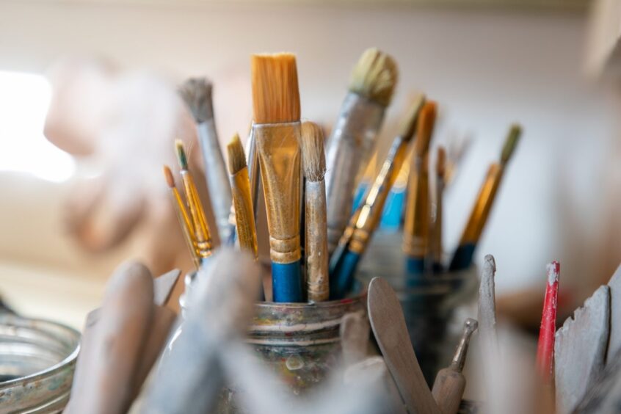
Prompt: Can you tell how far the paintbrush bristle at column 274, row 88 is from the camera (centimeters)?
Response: 29.3 cm

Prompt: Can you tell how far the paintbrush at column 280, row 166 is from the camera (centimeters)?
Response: 30.0 cm

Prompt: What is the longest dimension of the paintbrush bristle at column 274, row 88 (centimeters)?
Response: 2.2 cm

